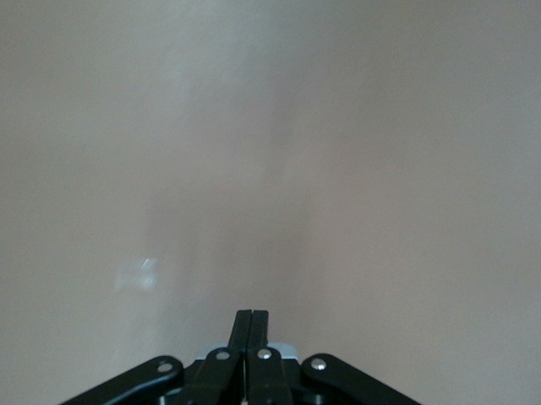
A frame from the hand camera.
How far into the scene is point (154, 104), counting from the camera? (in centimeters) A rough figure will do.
approx. 25 cm

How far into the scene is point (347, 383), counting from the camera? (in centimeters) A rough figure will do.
approx. 10 cm

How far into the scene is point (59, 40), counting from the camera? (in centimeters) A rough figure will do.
approx. 23 cm

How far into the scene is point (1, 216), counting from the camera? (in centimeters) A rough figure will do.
approx. 25 cm

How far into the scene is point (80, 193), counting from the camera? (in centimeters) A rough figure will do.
approx. 25 cm

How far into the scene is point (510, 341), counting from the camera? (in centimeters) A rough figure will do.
approx. 35 cm

